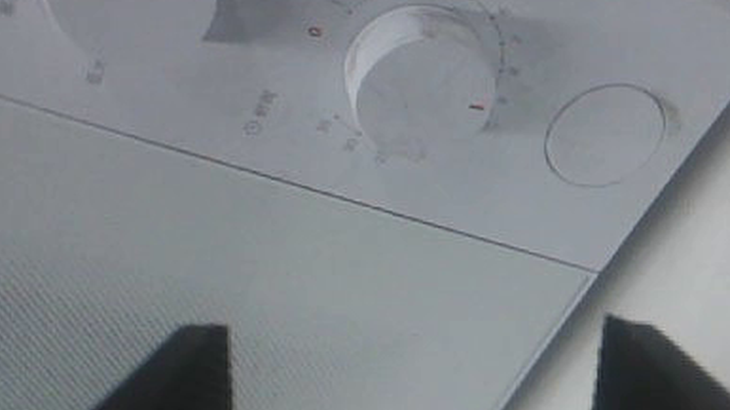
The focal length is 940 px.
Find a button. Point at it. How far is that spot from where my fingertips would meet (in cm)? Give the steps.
Where the fingertips would meet: at (409, 393), depth ≈ 12.0 cm
Button: at (607, 137), depth ≈ 27.2 cm
Ahead = object depth - fingertip depth = 27.2 - 12.0 = 15.2 cm
Right of the fingertips ≈ 5.7 cm
Down from the fingertips ≈ -3.4 cm
Total distance = √(ahead² + right² + down²) = √(15.2² + 5.7² + (-3.4)²) = 16.6 cm
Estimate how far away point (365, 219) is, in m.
0.276
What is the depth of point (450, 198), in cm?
27.6
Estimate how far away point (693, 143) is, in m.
0.279
